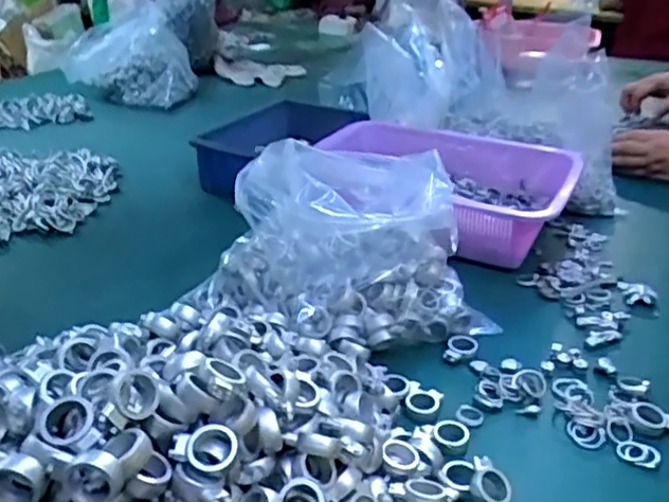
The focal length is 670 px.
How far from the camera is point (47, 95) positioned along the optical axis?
3.832 ft

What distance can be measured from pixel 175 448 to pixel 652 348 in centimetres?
41.8

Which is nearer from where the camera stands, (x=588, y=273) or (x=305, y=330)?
(x=305, y=330)

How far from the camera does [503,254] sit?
68.0 centimetres

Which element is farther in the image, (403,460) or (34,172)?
(34,172)

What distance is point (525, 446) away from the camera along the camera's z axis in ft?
1.566

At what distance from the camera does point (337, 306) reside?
0.556 m

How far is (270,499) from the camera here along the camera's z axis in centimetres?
35.1

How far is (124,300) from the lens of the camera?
2.346 ft

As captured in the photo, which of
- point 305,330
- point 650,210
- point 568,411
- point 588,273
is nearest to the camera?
point 568,411

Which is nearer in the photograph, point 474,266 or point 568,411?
point 568,411

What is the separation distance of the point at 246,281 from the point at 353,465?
0.216 meters

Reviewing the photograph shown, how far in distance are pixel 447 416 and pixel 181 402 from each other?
223 millimetres

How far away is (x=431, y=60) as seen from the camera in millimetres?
891

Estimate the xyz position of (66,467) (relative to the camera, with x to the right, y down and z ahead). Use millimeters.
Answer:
(-123, 99, 310)

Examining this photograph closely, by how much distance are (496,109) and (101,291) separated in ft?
1.759

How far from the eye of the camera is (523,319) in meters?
0.615

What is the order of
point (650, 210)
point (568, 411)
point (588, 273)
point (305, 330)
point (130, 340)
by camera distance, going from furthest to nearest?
1. point (650, 210)
2. point (588, 273)
3. point (305, 330)
4. point (568, 411)
5. point (130, 340)

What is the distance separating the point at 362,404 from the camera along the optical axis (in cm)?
43.2

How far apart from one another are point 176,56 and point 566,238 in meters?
0.792

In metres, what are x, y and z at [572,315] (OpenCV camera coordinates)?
(0.221, 0.060, 0.619)

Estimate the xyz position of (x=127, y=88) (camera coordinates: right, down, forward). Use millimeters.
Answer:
(-364, -286, 1192)

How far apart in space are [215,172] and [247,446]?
1.735ft
